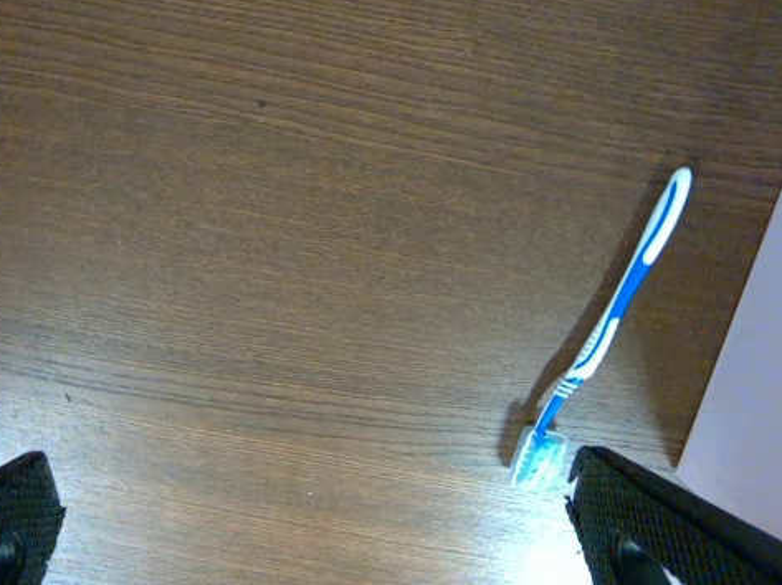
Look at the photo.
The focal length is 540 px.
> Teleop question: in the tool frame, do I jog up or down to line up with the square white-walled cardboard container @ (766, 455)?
down
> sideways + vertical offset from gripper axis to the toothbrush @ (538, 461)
right by 0.123 m, then down by 0.149 m
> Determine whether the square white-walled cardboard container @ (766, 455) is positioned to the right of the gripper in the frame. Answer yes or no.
yes
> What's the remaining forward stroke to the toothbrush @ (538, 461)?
0.158 m
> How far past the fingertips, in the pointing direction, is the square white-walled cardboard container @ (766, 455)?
0.111 m
